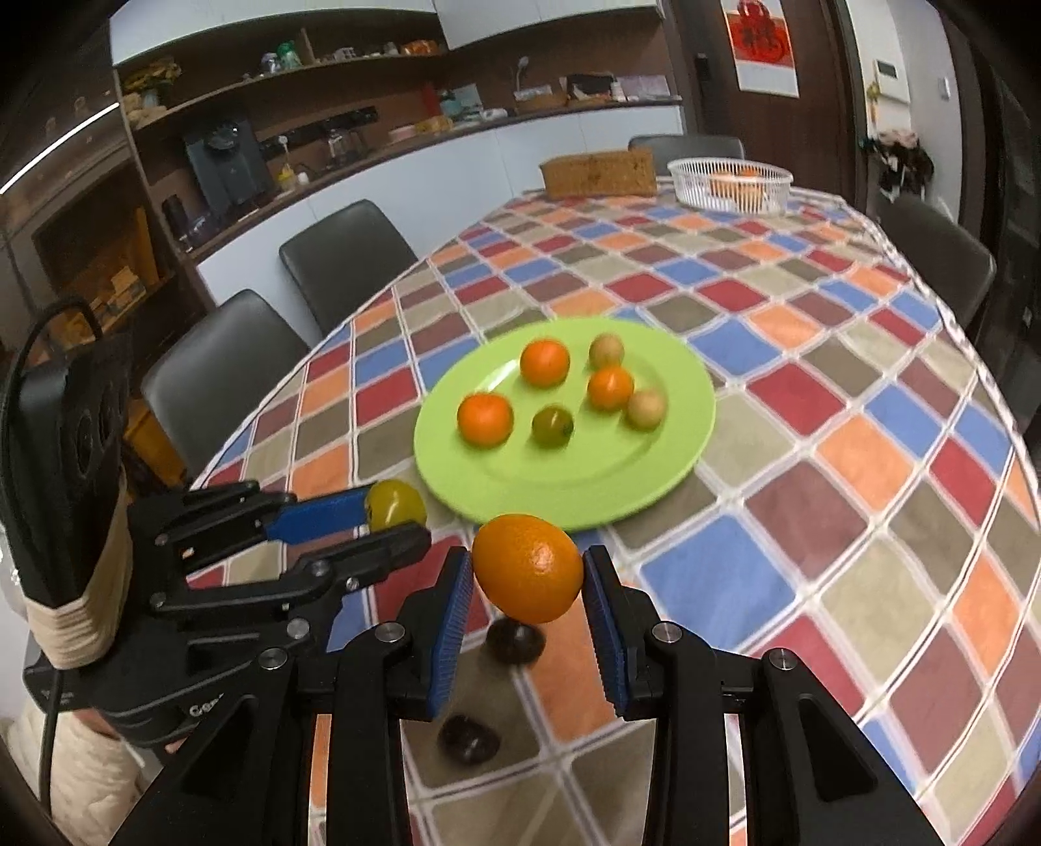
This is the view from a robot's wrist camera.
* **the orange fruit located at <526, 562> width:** 34 mm.
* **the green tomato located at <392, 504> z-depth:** 152 mm.
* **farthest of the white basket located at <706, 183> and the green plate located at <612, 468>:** The white basket.
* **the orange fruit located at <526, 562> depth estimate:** 107 mm.
